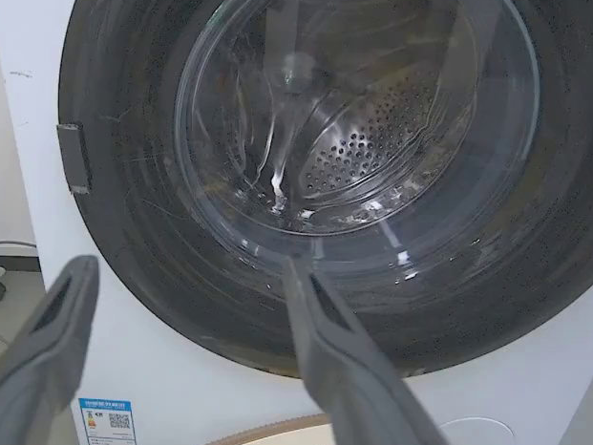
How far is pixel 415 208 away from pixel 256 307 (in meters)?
0.19

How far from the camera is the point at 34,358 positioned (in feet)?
0.24

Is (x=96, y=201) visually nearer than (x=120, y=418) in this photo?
Yes

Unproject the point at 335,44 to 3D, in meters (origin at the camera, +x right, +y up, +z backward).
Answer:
(0.033, 0.160, -0.441)

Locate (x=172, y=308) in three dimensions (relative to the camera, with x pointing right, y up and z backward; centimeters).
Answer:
(-12.7, -8.9, -46.3)

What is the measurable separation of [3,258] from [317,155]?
3.090 ft

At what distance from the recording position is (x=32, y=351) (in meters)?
0.07

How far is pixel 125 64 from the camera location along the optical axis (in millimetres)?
371

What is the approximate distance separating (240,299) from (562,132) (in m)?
0.31

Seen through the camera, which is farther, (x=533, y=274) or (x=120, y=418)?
(x=120, y=418)

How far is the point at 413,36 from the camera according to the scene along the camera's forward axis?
1.434 feet

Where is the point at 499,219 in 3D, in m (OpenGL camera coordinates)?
(0.181, 0.002, -0.468)

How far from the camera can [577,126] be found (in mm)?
414

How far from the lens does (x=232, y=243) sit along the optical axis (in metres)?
0.49

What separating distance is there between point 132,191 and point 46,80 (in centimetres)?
12.4

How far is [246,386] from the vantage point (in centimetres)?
55.4

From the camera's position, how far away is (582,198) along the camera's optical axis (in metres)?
0.43

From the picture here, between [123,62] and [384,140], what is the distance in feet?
0.85

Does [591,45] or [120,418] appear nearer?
[591,45]

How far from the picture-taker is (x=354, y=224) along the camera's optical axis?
517 millimetres

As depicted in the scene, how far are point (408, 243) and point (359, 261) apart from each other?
5.1cm
